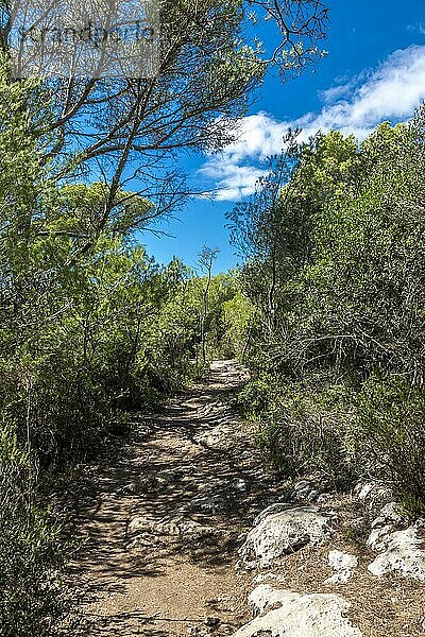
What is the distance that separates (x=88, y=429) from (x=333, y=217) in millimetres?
4748

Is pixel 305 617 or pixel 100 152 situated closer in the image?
pixel 305 617

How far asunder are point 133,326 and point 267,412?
3.70 meters

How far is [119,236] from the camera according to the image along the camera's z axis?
28.3 ft

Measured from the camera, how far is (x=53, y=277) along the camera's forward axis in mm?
5336

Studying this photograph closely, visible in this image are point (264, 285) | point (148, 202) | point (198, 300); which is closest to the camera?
point (148, 202)

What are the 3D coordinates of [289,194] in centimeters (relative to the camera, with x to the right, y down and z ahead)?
(162, -260, 1153)

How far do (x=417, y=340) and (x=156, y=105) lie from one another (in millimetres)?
4828

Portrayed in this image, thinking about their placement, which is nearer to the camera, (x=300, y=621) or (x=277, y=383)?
(x=300, y=621)

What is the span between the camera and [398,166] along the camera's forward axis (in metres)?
7.58

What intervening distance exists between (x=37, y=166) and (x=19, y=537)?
303 centimetres

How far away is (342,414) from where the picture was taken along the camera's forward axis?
5551 mm

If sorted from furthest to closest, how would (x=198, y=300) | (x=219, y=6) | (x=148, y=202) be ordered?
(x=198, y=300) → (x=148, y=202) → (x=219, y=6)

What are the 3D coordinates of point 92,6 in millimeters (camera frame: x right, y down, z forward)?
(-1464, -3819, 6719)

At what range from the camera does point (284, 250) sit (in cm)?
1152

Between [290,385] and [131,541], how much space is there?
2897 millimetres

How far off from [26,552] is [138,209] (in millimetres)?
6959

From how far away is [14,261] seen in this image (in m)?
4.60

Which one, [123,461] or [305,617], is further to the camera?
[123,461]

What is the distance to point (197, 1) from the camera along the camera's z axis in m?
6.25

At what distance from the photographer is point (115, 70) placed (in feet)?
23.7

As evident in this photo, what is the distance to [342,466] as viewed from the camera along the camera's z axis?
543 cm

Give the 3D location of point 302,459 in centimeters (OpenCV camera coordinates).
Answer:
(100, 156, 609)
